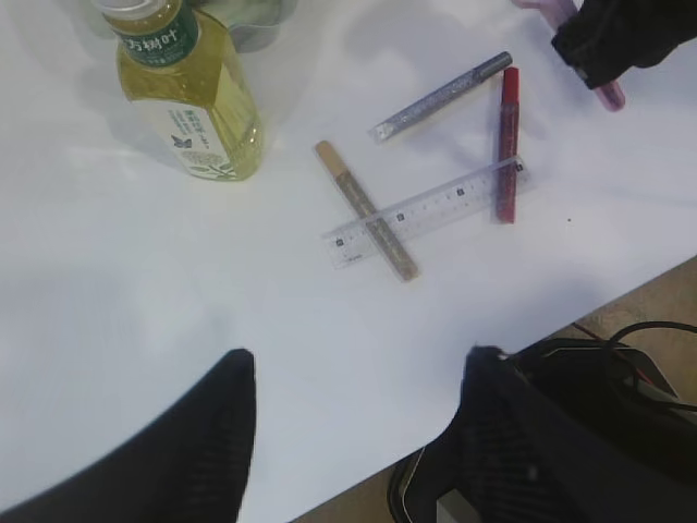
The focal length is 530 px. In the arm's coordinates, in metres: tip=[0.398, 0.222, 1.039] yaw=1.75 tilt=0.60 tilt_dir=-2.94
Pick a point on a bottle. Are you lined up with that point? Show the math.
Bottle: at (180, 71)
Going straight down, the gripper lands at: (359, 373)
Gap right in the image ≈ -0.097 m
Gap up in the image ≈ 0.159 m
Image right, in the arm's axes = (cos(yaw), sin(yaw)) = (cos(1.75), sin(1.75)) = (-0.178, 0.984)
Image up, in the arm's axes = (-sin(yaw), cos(yaw)) = (-0.984, -0.178)
Move = gap right × image right + gap up × image up = -0.097 × (-0.178, 0.984) + 0.159 × (-0.984, -0.178) = (-0.139, -0.124) m
Target = tip + move = (0.398, 0.222) + (-0.139, -0.124) = (0.259, 0.098) m
Distance to move = √((-0.139)² + (-0.124)²) = 0.186 m
Lined up (within 0.02 m)? 0.186 ≥ 0.02, so no
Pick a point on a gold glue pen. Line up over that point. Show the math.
Gold glue pen: at (383, 236)
Going straight down, the gripper lands at: (359, 373)
Gap right in the image ≈ 0.018 m
Gap up in the image ≈ 0.101 m
Image right, in the arm's axes = (cos(yaw), sin(yaw)) = (cos(1.75), sin(1.75)) = (-0.178, 0.984)
Image up, in the arm's axes = (-sin(yaw), cos(yaw)) = (-0.984, -0.178)
Move = gap right × image right + gap up × image up = 0.018 × (-0.178, 0.984) + 0.101 × (-0.984, -0.178) = (-0.103, 0.000) m
Target = tip + move = (0.398, 0.222) + (-0.103, 0.000) = (0.295, 0.222) m
Distance to move = √((-0.103)² + 0.000²) = 0.103 m
Lined up to begin with (within 0.02 m)? 0.103 ≥ 0.02, so no
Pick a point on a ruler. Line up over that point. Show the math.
Ruler: at (468, 195)
Going straight down, the gripper lands at: (359, 373)
Gap right in the image ≈ 0.085 m
Gap up in the image ≈ 0.136 m
Image right, in the arm's axes = (cos(yaw), sin(yaw)) = (cos(1.75), sin(1.75)) = (-0.178, 0.984)
Image up, in the arm's axes = (-sin(yaw), cos(yaw)) = (-0.984, -0.178)
Move = gap right × image right + gap up × image up = 0.085 × (-0.178, 0.984) + 0.136 × (-0.984, -0.178) = (-0.149, 0.059) m
Target = tip + move = (0.398, 0.222) + (-0.149, 0.059) = (0.249, 0.281) m
Distance to move = √((-0.149)² + 0.059²) = 0.160 m
Lined up to begin with (within 0.02 m)? 0.160 ≥ 0.02, so no
